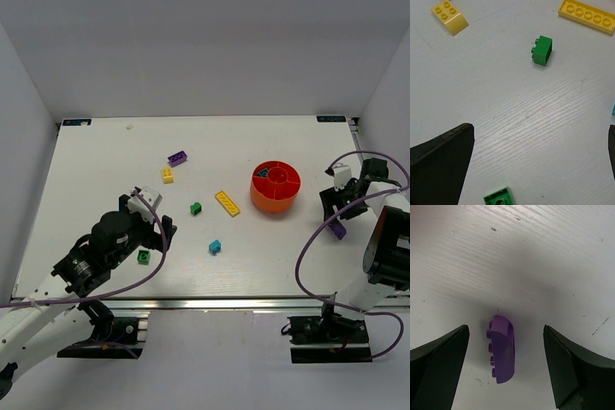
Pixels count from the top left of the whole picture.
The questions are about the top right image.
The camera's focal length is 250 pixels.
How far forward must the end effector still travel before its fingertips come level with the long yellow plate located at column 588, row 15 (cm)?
28.7 centimeters
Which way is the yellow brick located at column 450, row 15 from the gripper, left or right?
Left
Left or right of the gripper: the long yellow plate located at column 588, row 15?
Right
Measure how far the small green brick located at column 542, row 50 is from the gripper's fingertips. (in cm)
22.6 centimeters
